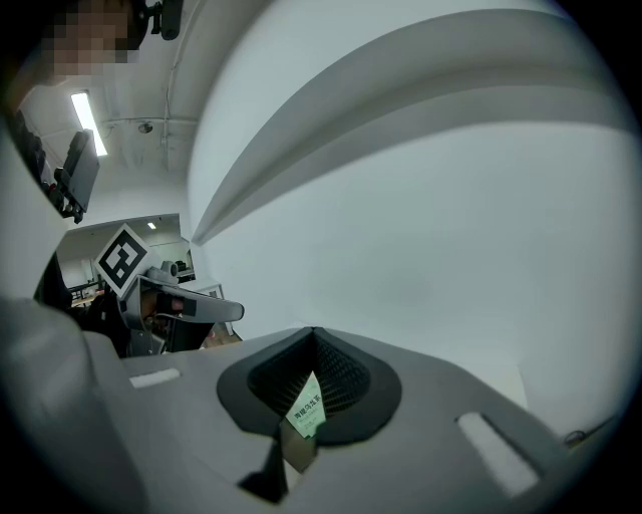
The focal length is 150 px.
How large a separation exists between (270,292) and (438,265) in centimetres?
77.7

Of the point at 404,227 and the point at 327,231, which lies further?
the point at 327,231

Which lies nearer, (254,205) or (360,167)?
(360,167)

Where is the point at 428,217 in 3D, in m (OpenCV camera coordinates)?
(0.250, -0.083, 0.295)

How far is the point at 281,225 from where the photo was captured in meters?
0.647

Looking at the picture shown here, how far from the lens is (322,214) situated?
1.615 ft

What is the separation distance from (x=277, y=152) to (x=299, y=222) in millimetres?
296

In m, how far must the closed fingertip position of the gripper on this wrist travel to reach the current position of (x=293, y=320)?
0.672

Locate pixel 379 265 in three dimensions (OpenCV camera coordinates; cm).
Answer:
(16.6, 3.1, 39.3)

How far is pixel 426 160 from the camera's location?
270 millimetres

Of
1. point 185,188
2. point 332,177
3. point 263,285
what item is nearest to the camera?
point 332,177

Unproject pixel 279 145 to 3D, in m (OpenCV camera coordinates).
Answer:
(-0.142, -0.399, 0.479)

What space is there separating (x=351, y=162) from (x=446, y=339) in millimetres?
547

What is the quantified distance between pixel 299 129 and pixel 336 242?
0.391 meters

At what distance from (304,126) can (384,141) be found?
0.845ft

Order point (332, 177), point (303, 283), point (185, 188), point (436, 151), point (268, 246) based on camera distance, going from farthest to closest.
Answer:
point (185, 188)
point (268, 246)
point (303, 283)
point (332, 177)
point (436, 151)

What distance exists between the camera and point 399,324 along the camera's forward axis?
1.227 ft

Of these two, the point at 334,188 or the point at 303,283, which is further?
the point at 303,283

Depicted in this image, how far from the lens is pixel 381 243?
0.381 metres

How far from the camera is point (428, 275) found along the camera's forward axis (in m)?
0.313

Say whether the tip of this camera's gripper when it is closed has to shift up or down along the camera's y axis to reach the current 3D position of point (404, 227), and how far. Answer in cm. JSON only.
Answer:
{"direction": "up", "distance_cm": 11.7}

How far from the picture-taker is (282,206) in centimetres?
62.2

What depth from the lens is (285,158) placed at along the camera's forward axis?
564mm

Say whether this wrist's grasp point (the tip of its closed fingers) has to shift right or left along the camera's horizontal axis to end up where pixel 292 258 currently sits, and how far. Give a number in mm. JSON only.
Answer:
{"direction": "left", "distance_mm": 102}

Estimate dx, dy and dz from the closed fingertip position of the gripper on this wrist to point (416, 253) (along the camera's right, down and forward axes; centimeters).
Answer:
(24.2, -5.4, 22.0)

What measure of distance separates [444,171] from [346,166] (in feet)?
0.848

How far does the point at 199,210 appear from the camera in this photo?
122.1 centimetres
